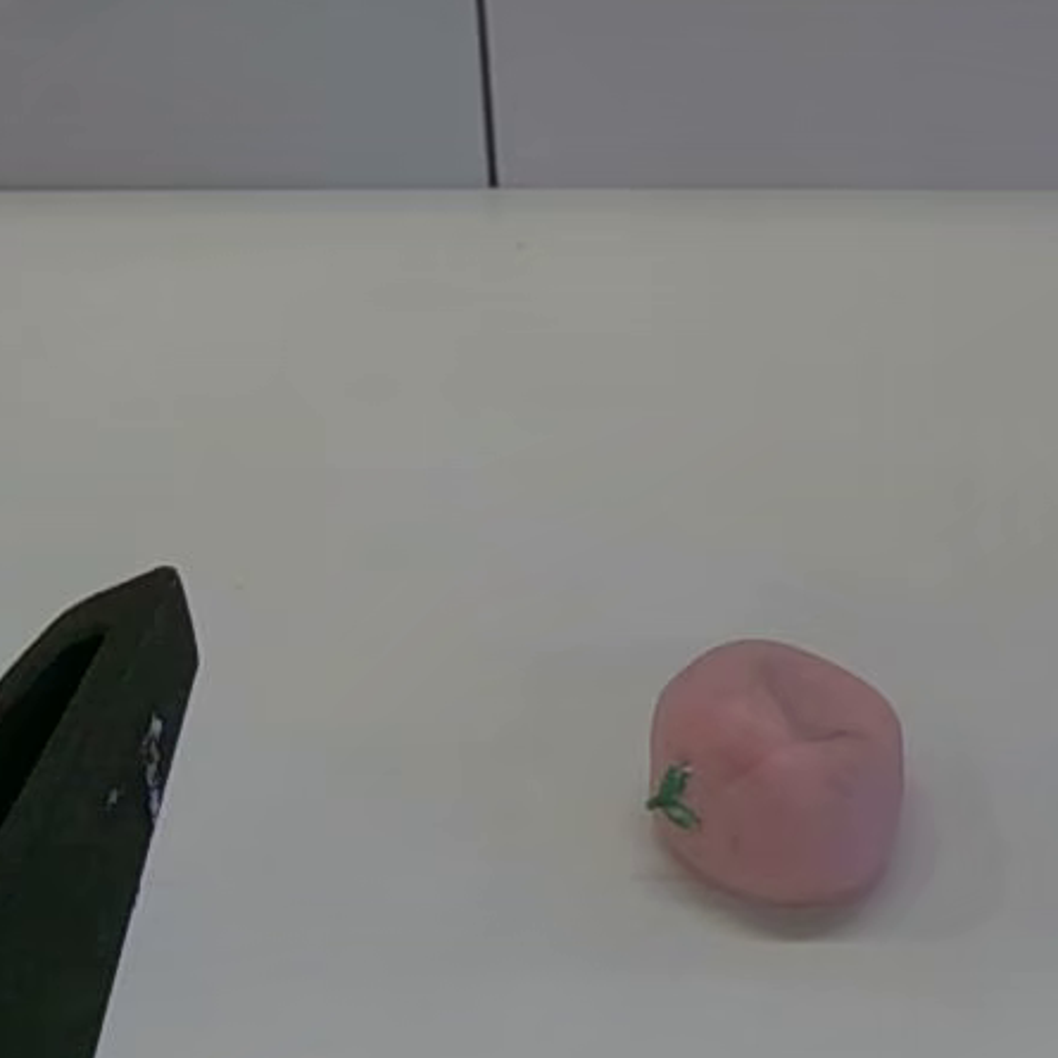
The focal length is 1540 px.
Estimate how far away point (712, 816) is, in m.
0.315
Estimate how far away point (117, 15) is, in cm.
62.1
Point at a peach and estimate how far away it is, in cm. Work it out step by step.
Location: (773, 804)
Endpoints: (771, 902), (780, 643)
Apparent size = √((780 - 771)² + (902 - 643)²) = 259 px
Real size ≈ 5.6 cm
Depth = focal length · real size / apparent size = 1540 · 5.6 / 259 = 33.3 cm
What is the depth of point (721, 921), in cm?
33.1
